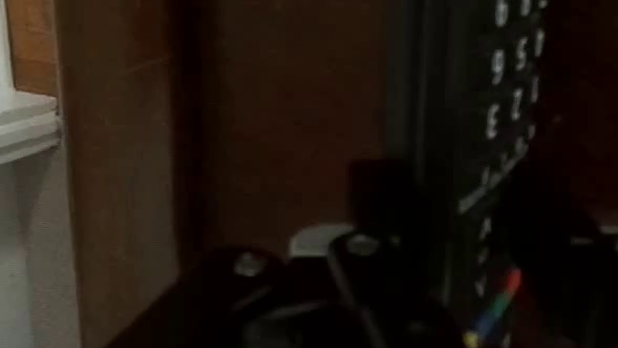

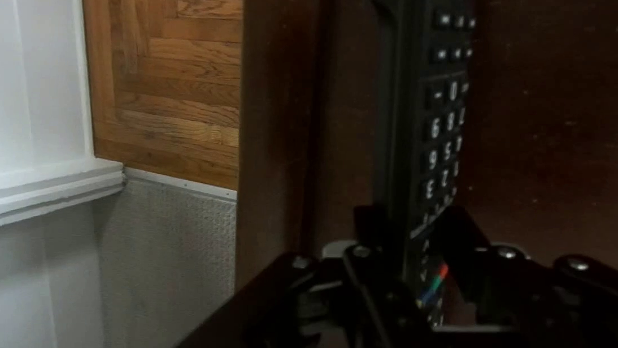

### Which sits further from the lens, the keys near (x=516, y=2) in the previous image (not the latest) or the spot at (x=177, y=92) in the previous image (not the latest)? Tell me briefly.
It's the spot at (x=177, y=92) in the previous image (not the latest).

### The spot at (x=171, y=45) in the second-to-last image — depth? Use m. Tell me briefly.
Roughly 0.23 m from the viewpoint.

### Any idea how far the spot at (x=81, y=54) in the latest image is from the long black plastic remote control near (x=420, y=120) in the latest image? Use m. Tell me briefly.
Best guess: 1.48 m.

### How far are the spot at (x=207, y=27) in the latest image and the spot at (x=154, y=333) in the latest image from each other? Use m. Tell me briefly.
Close to 1.05 m.

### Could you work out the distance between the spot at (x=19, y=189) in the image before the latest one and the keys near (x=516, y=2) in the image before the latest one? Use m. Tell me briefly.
Somewhere around 1.59 m.

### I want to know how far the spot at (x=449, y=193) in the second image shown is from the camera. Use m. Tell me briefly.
Maybe 0.16 m.

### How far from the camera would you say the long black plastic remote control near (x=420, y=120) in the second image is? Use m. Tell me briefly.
It's roughly 0.14 m from the lens.

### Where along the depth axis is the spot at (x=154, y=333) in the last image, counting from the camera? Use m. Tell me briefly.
Close to 1.48 m.

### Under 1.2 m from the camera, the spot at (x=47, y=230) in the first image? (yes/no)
No

